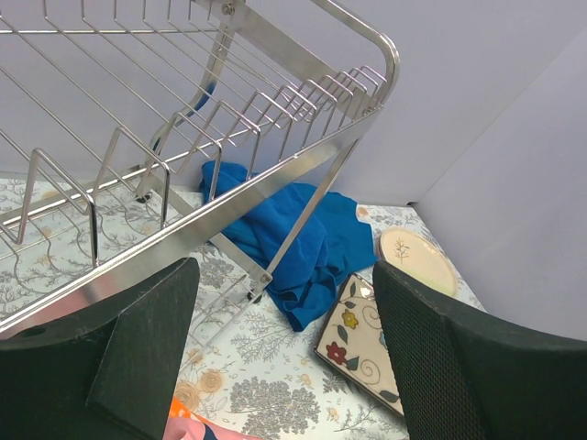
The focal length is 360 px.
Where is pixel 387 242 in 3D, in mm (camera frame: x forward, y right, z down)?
(822, 231, 44)

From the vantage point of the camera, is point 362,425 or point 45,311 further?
point 362,425

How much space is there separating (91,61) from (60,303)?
494 millimetres

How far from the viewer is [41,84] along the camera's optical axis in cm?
49.3

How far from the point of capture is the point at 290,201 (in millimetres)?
711

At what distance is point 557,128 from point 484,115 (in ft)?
0.492

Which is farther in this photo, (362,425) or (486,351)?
(362,425)

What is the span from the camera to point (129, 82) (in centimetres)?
53.2

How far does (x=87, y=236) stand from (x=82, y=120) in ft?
0.588

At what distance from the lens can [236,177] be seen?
2.293 ft

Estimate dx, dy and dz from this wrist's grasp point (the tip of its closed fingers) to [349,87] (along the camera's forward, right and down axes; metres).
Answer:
(0.201, 0.064, -0.151)

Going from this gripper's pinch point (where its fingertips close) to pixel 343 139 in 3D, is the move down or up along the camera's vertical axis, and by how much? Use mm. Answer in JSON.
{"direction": "up", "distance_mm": 86}

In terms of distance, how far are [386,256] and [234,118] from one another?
42.6cm

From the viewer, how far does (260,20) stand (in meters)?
0.369

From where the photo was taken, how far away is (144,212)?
23.94 inches

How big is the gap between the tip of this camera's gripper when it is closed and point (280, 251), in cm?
35.3

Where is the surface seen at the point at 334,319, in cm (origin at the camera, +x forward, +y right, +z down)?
(60.8, 8.1, 16.3)

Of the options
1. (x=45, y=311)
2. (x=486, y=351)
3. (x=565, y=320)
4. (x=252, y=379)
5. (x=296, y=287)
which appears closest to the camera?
(x=486, y=351)

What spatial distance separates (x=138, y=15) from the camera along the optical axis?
1.504 feet

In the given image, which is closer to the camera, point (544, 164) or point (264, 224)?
point (264, 224)

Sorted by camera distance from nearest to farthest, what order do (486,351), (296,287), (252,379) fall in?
(486,351), (252,379), (296,287)

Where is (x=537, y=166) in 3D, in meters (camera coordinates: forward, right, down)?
(0.802, 0.566, -0.129)

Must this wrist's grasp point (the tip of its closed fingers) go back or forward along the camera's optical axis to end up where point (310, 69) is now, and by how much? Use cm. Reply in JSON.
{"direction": "forward", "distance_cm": 21.8}

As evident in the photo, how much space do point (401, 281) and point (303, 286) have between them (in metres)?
0.498

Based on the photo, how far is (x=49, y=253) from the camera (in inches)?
19.25

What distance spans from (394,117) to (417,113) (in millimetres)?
57

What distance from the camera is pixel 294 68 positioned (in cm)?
37.6
